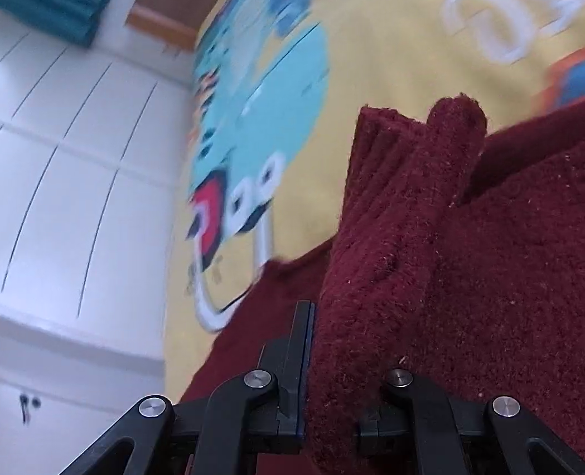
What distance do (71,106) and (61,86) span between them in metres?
0.15

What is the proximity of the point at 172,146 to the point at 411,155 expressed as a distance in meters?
1.58

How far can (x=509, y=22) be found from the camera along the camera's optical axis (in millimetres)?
170

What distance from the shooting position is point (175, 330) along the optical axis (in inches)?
24.97

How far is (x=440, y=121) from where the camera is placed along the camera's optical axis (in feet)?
0.33

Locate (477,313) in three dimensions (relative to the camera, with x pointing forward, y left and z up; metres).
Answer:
(0.114, -0.069, -0.030)

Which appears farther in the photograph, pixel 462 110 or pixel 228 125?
pixel 228 125

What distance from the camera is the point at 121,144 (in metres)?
1.35

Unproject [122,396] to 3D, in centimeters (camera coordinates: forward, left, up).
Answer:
(133.3, 80.1, -73.3)

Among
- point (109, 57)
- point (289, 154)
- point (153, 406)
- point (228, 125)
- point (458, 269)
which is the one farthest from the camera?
point (109, 57)

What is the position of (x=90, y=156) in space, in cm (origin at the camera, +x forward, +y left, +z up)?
(122.4, 85.2, 31.9)

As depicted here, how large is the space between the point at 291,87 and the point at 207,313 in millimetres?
349

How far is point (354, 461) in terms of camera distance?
0.232ft

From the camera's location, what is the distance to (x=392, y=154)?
11.0cm

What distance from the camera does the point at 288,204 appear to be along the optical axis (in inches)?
14.35

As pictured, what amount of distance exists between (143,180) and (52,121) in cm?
53.0

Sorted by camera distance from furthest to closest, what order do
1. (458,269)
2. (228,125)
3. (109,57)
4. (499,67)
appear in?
(109,57), (228,125), (499,67), (458,269)

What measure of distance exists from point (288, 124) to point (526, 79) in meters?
0.31

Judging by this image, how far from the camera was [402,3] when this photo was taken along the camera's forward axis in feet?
0.93

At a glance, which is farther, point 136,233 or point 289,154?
point 136,233

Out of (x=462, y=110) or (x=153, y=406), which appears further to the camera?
(x=462, y=110)

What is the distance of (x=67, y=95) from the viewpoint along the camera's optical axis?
4.133 feet
